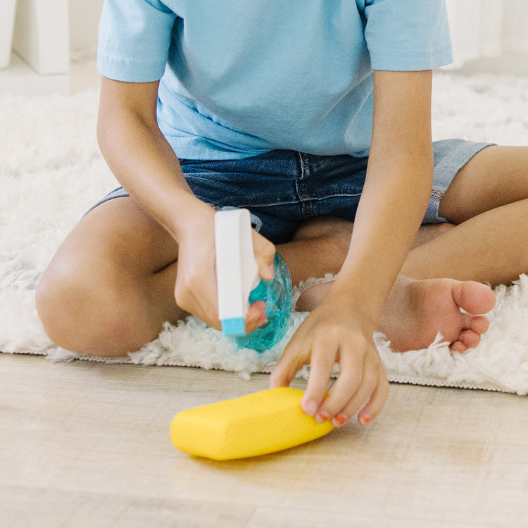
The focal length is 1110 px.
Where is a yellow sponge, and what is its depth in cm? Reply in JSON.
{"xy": [246, 425], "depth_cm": 91.8}
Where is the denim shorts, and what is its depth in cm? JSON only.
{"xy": [304, 184], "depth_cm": 127.1}
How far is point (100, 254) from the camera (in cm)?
112.3
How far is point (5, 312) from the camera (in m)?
1.190
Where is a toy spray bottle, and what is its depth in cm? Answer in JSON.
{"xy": [248, 284], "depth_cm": 90.1}
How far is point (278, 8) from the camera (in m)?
1.110
